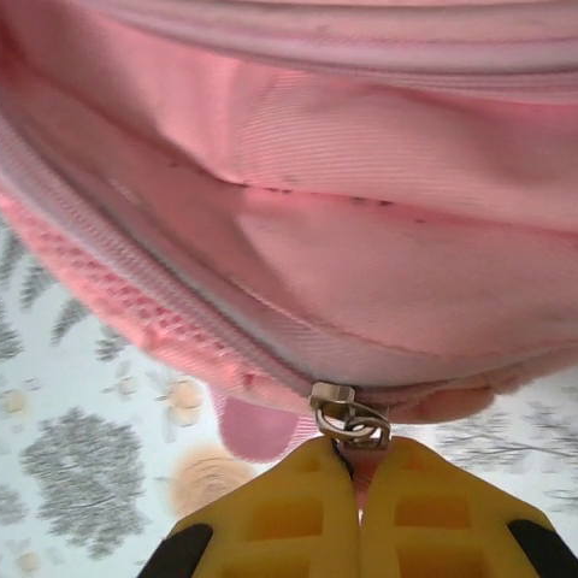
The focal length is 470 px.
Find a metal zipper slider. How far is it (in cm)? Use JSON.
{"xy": [361, 426], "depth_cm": 8.2}
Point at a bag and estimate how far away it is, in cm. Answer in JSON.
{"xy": [428, 205], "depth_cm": 9.7}
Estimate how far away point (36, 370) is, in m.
0.186
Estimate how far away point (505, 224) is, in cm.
9.7
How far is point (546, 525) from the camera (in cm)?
6.1
